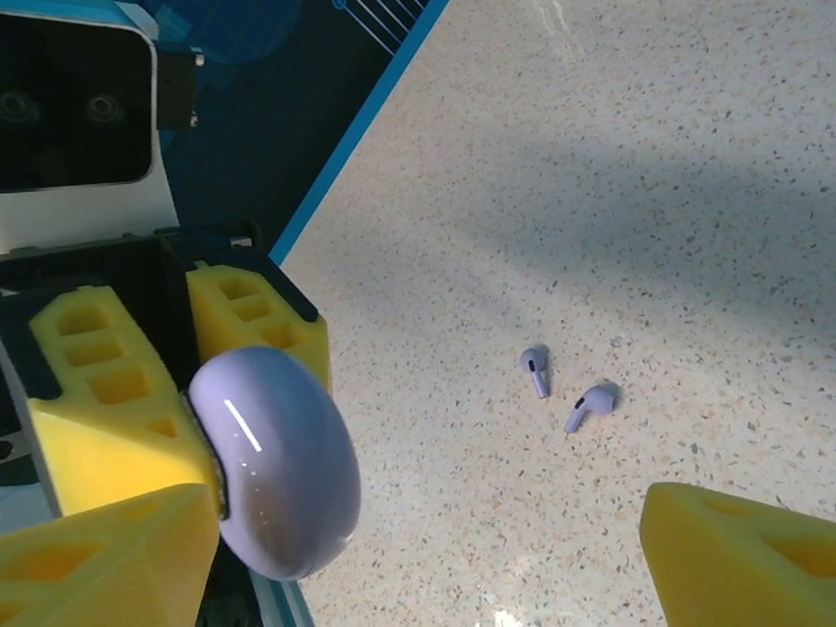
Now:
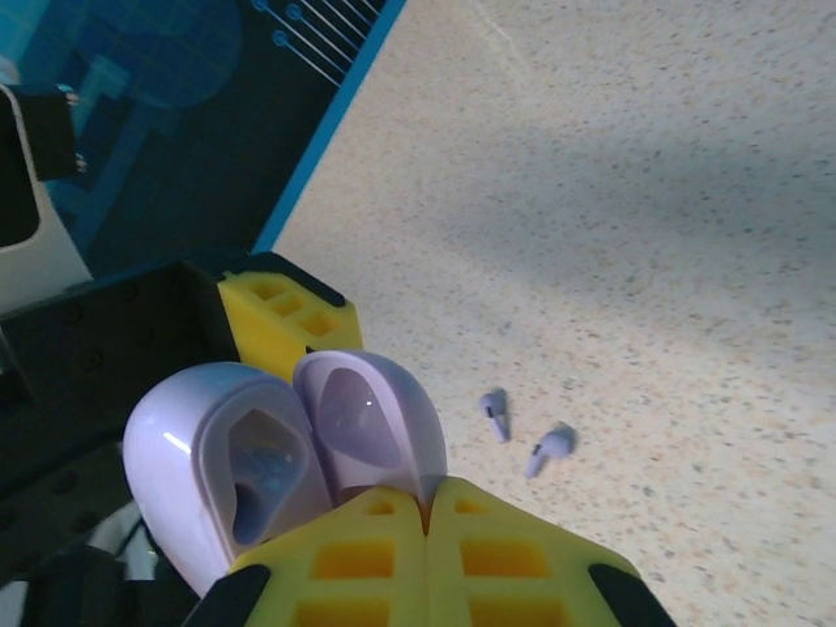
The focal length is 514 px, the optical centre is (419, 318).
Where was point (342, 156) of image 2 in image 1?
[393, 121]
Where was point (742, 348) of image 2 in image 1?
[809, 307]
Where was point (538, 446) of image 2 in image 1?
[581, 400]
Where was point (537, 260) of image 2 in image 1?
[590, 220]
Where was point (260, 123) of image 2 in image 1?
[313, 85]
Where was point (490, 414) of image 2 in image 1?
[532, 369]
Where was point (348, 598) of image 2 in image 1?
on the gripper
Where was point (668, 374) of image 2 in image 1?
[724, 333]
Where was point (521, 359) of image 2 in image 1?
[567, 317]
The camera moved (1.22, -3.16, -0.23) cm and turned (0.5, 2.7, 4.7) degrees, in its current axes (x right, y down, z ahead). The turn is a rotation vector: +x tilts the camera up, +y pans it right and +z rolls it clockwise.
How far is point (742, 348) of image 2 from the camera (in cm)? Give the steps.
Same point in image 1: (809, 307)
Lens distortion: small
Without the rotation = (809, 307) rotated by (-0.5, -2.7, -4.7) degrees = (770, 282)
Shift in y = 282 − 348 = -66 px
Pixels from centre = 282 − 318 = -36 px
Depth = (focal length × move down − pixels from centre × move ahead) / shift = (514 × (-3.16) − (-36) × (-0.23)) / (-66) = (-1624.24 − 8.28) / (-66) = -1632.52 / (-66) = 24.7 cm
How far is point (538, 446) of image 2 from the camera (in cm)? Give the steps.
Same point in image 1: (581, 400)
Lens distortion: small
Without the rotation = (581, 400) rotated by (-0.5, -2.7, -4.7) degrees = (561, 391)
Shift in y = 391 − 446 = -55 px
Pixels from centre = 391 − 318 = 73 px
Depth = (focal length × move down − pixels from centre × move ahead) / shift = (514 × (-3.16) − 73 × (-0.23)) / (-55) = (-1624.24 − (-16.79)) / (-55) = -1607.45 / (-55) = 29.2 cm
